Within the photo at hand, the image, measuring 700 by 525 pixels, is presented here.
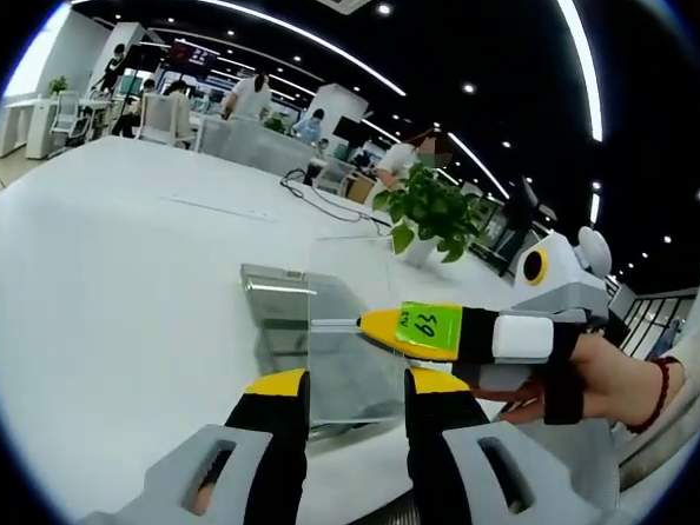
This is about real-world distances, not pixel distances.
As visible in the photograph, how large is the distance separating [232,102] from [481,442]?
2584mm

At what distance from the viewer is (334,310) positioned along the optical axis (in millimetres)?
142

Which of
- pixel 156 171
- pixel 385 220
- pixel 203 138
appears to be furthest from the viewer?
pixel 203 138

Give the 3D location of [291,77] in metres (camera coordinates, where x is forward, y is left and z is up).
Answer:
(4.922, 1.517, 4.729)

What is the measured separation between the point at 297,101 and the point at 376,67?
101.31 inches

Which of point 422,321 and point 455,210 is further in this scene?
point 455,210

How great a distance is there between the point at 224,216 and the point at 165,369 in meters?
0.39

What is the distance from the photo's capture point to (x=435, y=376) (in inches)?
3.67

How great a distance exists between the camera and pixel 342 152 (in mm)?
3949

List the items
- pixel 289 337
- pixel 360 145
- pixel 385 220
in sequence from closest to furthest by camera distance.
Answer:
pixel 289 337 → pixel 385 220 → pixel 360 145

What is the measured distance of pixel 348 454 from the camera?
6.95 inches

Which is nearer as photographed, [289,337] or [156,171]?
[289,337]

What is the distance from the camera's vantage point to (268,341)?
20.6 centimetres

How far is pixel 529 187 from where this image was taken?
5.565ft

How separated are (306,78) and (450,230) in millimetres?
6473

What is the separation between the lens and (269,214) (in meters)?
0.61

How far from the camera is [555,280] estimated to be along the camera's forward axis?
124 millimetres

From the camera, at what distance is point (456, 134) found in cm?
475.4

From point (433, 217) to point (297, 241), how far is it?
405 mm

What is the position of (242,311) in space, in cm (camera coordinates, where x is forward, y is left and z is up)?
(28.3, 13.4, -6.0)

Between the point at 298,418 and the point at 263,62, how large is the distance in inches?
275.18

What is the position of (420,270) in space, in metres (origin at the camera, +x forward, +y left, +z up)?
(0.791, -0.229, -0.025)

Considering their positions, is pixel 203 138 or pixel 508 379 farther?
pixel 203 138
